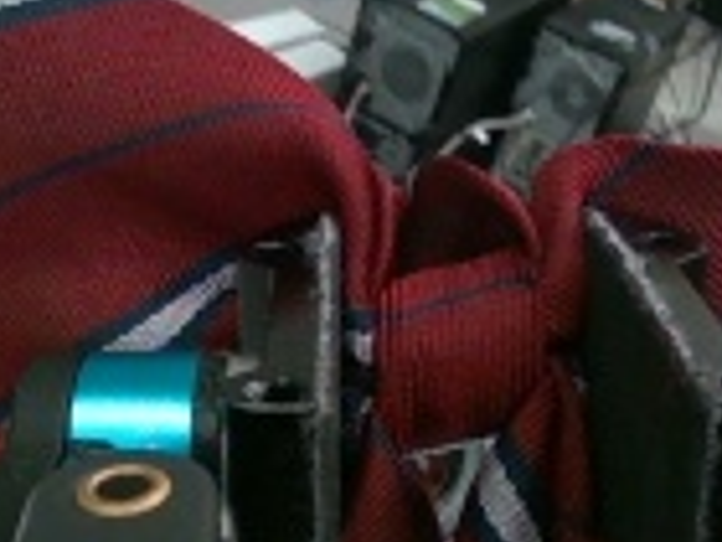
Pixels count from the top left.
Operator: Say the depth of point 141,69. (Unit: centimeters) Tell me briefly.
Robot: 9.4 cm from the camera.
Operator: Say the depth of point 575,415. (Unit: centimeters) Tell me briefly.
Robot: 9.0 cm from the camera.
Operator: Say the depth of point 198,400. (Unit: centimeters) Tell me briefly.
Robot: 8.2 cm from the camera.
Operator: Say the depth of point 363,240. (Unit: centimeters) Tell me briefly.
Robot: 9.6 cm from the camera.
